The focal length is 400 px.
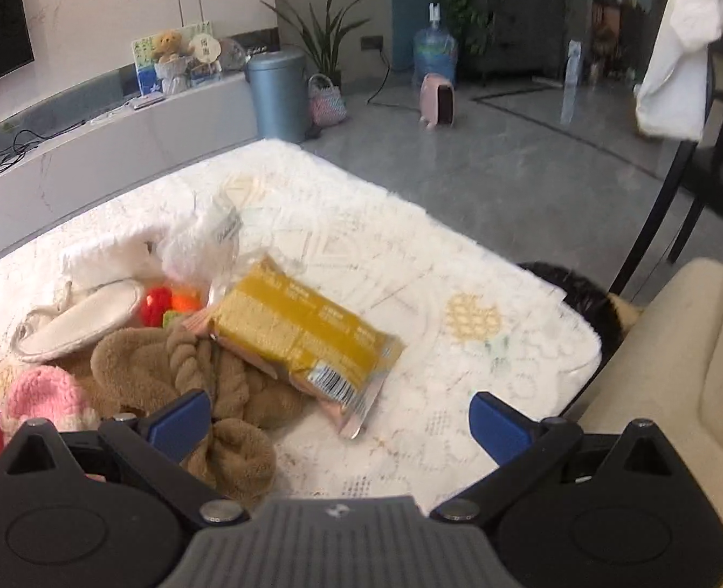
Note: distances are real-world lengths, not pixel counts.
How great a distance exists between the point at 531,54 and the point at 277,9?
1910mm

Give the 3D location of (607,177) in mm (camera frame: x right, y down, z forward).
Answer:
(1046, -491, 1427)

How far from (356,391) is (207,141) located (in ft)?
5.531

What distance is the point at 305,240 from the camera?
1.313 ft

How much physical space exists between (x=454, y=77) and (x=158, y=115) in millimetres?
1795

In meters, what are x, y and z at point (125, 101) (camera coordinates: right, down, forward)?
(-1.067, -0.890, 1.460)

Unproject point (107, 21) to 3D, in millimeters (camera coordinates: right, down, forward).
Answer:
(-1078, -1188, 1176)

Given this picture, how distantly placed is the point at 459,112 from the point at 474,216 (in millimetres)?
1058

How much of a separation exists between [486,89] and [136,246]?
2.647 meters

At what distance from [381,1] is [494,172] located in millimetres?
1407

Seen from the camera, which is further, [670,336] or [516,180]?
[516,180]

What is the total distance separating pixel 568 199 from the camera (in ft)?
4.152

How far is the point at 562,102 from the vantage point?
88.66 inches

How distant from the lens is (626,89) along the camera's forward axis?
300.3 cm

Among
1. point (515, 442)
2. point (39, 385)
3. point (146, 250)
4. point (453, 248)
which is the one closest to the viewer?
point (515, 442)

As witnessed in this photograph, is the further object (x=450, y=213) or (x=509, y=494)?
(x=450, y=213)

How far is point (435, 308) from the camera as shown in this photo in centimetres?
32.3

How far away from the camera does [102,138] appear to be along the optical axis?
50.77 inches

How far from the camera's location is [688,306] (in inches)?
13.67

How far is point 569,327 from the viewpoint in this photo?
0.298 m

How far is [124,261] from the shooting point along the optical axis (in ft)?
0.965

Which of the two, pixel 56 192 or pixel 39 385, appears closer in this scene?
pixel 39 385

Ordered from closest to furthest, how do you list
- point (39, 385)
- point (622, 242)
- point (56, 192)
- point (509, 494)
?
point (509, 494) < point (39, 385) < point (622, 242) < point (56, 192)
